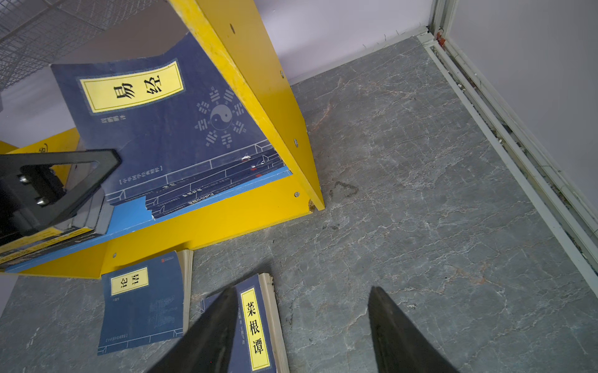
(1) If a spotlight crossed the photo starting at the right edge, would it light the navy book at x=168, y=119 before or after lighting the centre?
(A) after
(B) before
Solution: (A) after
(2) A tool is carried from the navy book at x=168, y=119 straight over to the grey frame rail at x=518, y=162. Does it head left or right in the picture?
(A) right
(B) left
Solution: (A) right
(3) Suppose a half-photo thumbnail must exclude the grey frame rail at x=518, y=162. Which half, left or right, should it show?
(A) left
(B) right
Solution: (A) left
